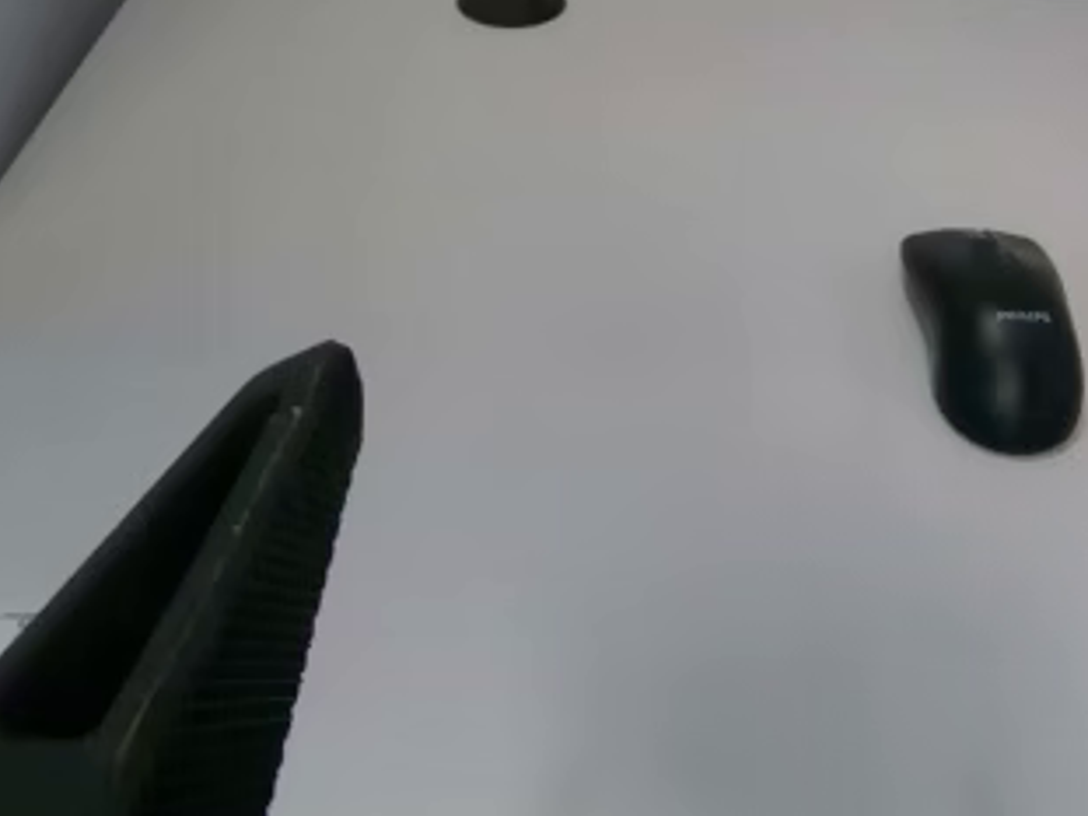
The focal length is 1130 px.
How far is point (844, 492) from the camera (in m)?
0.393
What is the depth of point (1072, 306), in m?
0.472
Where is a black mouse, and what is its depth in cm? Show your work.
Position in the image: (984, 288)
Endpoints: (931, 356), (1070, 318)
Size in the image = √((1070 - 931)² + (356 - 318)²) = 144 px
Real size ≈ 5.2 cm
Depth = focal length · real size / size in the image = 1130 · 5.2 / 144 = 40.8 cm
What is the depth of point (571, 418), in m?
0.408
